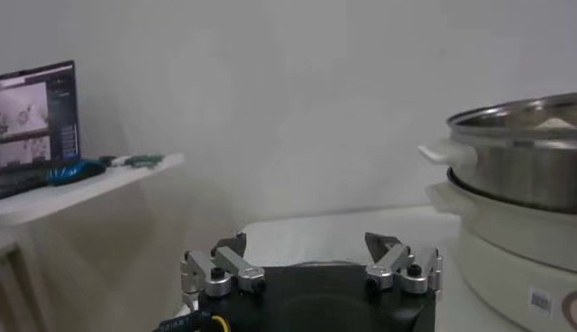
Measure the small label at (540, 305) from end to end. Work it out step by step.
Actual size ≈ 2.4 cm
Endpoints: (540, 291), (540, 315)
Size in pixels = 315 - 291 = 24 px
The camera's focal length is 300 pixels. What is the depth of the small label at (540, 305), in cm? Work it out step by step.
Depth = focal length · actual size / size in pixels = 300 · 2.4 / 24 = 30.0 cm
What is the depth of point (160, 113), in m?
0.745
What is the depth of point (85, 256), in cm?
89.1
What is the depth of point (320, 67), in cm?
65.2
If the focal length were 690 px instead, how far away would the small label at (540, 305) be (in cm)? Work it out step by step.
Depth = focal length · actual size / size in pixels = 690 · 2.4 / 24 = 69.0 cm
